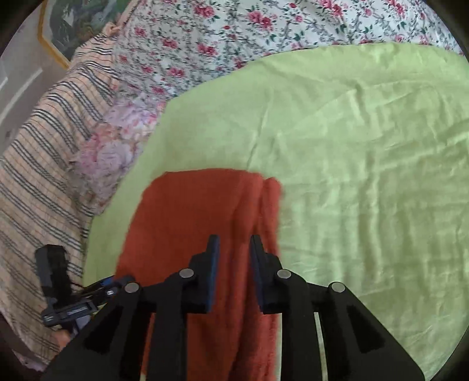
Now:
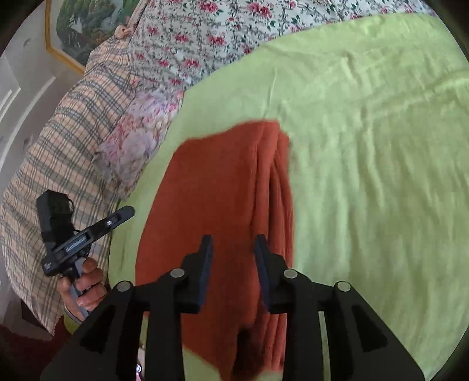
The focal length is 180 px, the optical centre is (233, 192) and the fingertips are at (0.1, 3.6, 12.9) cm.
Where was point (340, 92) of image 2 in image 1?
[345, 131]
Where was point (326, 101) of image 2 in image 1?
[328, 140]
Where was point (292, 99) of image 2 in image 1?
[289, 132]
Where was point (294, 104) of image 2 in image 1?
[290, 139]
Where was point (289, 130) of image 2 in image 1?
[282, 174]
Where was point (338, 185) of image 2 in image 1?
[334, 252]
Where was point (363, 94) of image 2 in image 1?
[369, 137]
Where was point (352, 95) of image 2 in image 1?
[358, 136]
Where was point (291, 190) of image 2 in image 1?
[282, 253]
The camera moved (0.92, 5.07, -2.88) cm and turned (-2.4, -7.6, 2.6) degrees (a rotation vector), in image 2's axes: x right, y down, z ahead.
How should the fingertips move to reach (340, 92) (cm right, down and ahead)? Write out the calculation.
Same point in image 1: (345, 131)
Lens distortion: too large to triangulate
Depth by eye ≈ 19.4 cm
Right of the camera ≈ 15.2 cm
Down from the camera ≈ -14.4 cm
From the fingertips = (right, down, depth) - fingertips = (15.2, -14.4, 19.4) - (0.1, 3.6, 12.9) = (15.1, -18.0, 6.5) cm
Is that point where the fingertips would close? no
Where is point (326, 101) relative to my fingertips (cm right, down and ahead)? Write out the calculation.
Same point in image 1: (328, 140)
Lens distortion: too large to triangulate
Depth by eye ≈ 20.6 cm
Right of the camera ≈ 13.1 cm
Down from the camera ≈ -12.9 cm
From the fingertips = (right, down, depth) - fingertips = (13.1, -12.9, 20.6) - (0.1, 3.6, 12.9) = (13.0, -16.5, 7.7) cm
Is that point where the fingertips would close? no
